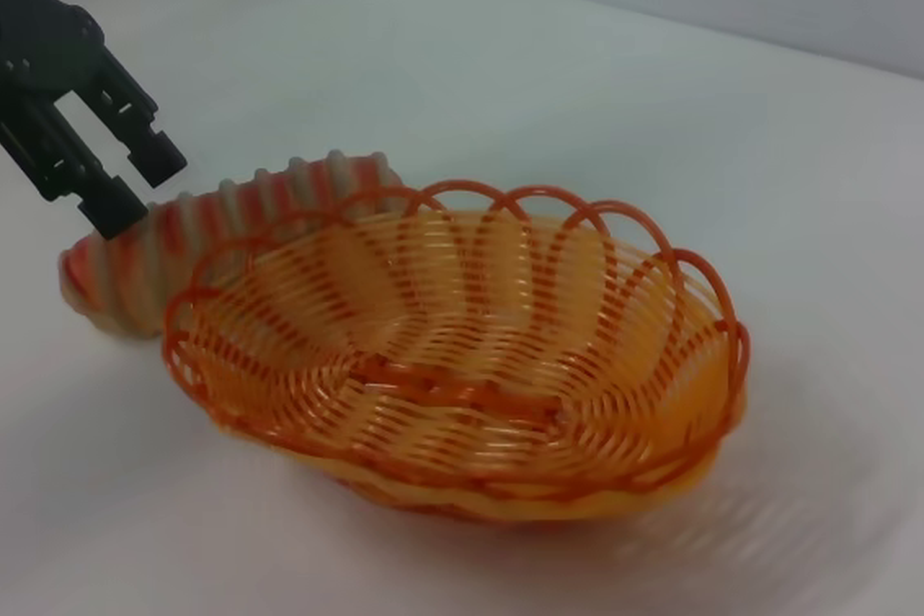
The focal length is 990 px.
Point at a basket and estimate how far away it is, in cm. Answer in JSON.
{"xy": [453, 353], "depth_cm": 35.8}
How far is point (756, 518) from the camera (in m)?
0.287
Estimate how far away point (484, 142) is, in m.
0.504
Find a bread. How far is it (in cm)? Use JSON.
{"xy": [213, 231], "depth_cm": 40.7}
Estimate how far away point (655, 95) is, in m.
0.514
